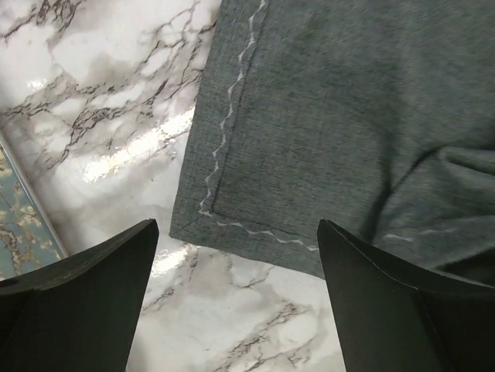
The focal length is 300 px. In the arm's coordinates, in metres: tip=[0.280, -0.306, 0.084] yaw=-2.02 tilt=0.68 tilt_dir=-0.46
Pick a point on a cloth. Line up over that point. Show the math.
Cloth: pixel (344, 111)
Spot straight below the gripper: (239, 197)
Error right in the image ≈ 0.072 m
Error up in the image ≈ 0.059 m
Image right, in the arm's axes = (cos(yaw), sin(yaw)) = (cos(-2.02), sin(-2.02)) = (-0.434, -0.901)
Image up, in the arm's axes = (-sin(yaw), cos(yaw)) = (0.901, -0.434)
Move = error right × image right + error up × image up = 0.072 × (-0.434, -0.901) + 0.059 × (0.901, -0.434) = (0.022, -0.090) m
Target = tip + move = (0.280, -0.306) + (0.022, -0.090) = (0.302, -0.396) m
Length of the move = √(0.022² + (-0.090)²) = 0.093 m
Lined up already (within 0.02 m)? 0.093 ≥ 0.02, so no
